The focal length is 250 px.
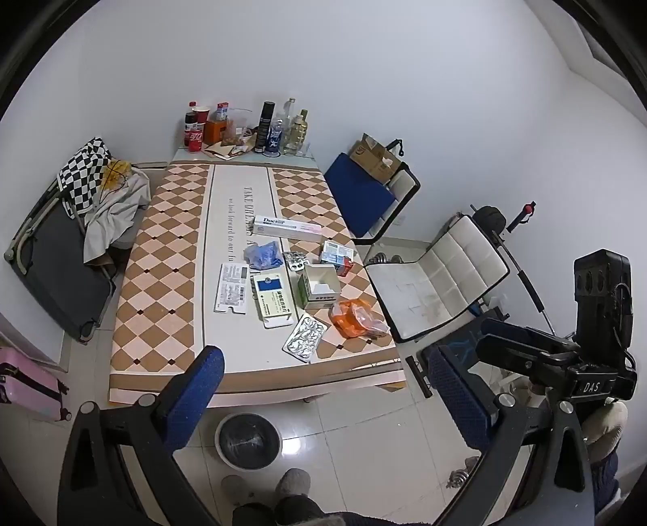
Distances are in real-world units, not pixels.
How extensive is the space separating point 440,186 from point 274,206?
1415 millimetres

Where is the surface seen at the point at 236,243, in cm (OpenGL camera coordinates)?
(-23.9, 8.5, -65.3)

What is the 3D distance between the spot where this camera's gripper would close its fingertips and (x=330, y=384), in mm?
424

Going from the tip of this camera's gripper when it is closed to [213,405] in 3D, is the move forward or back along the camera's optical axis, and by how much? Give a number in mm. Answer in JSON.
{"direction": "forward", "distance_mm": 267}

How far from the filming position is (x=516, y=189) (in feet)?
5.11

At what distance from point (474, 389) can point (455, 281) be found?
1.27 m

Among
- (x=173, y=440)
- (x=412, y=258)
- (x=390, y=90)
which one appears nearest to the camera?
(x=173, y=440)

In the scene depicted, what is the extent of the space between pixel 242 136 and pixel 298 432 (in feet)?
4.58

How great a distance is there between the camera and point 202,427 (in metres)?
0.85

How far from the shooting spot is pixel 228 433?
2.513ft

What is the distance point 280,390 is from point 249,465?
0.54 metres

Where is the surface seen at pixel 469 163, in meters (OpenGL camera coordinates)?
(1.085, 0.823, -1.481)

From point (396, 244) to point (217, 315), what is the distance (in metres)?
1.84

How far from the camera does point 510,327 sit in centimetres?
18.7

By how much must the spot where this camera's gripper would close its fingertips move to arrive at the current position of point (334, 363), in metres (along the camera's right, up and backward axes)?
(0.026, -0.164, -0.399)

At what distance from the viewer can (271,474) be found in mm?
813

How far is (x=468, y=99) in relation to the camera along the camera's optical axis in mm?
1037

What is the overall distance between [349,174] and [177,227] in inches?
37.03

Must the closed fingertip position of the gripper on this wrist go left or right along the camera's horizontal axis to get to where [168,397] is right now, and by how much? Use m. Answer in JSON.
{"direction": "left", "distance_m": 0.056}

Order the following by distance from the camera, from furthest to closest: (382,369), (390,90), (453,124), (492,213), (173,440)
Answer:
(492,213), (453,124), (390,90), (382,369), (173,440)

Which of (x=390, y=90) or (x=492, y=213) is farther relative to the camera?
(x=492, y=213)

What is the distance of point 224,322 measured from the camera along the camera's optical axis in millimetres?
506

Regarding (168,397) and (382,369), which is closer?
(168,397)

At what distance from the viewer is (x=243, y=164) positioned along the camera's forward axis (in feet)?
3.00

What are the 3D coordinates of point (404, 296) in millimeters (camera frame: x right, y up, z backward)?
(404, -110, -1189)

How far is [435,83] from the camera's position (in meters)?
0.96
